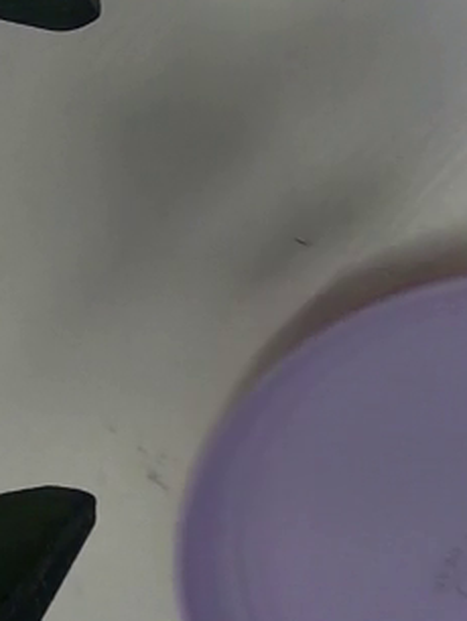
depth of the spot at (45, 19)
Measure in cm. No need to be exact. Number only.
14
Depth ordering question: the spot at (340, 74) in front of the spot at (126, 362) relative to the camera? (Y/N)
Y
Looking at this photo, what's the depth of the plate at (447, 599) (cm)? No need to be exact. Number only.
25
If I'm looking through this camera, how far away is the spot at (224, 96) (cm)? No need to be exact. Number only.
23
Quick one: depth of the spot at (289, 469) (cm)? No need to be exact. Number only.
24
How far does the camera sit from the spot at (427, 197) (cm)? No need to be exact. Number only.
22
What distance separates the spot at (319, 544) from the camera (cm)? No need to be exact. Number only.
25
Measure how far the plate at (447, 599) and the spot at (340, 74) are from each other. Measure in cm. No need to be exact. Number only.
16
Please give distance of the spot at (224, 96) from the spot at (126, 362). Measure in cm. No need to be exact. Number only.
9
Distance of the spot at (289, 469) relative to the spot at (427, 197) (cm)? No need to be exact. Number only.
9
